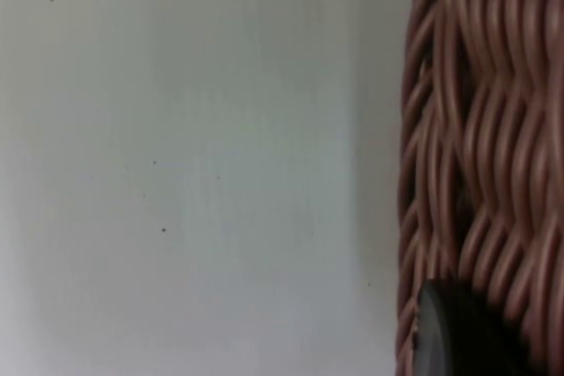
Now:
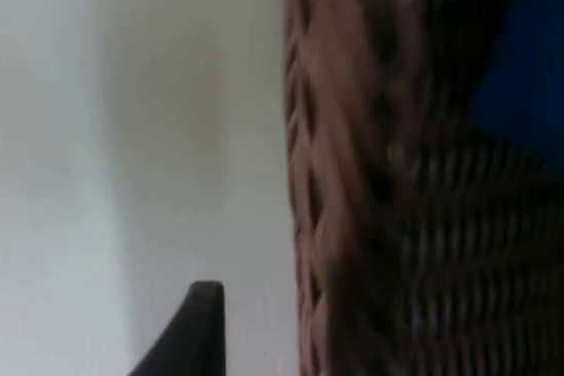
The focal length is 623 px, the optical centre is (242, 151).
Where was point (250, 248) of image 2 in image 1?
out of view
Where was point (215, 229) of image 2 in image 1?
out of view
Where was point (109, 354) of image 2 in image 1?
out of view
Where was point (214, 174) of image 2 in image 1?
out of view
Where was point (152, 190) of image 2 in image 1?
out of view
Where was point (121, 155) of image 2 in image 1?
out of view
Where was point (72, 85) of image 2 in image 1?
out of view
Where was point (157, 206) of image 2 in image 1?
out of view
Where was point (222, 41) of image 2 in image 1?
out of view
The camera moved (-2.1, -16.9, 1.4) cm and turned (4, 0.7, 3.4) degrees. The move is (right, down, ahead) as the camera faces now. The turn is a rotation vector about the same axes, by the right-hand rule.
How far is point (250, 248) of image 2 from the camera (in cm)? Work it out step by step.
In image 1: out of view, so can't triangulate
Depth by eye ≈ 19.0 cm
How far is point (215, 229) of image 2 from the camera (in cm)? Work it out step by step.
In image 1: out of view, so can't triangulate
Depth by eye ≈ 18.5 cm
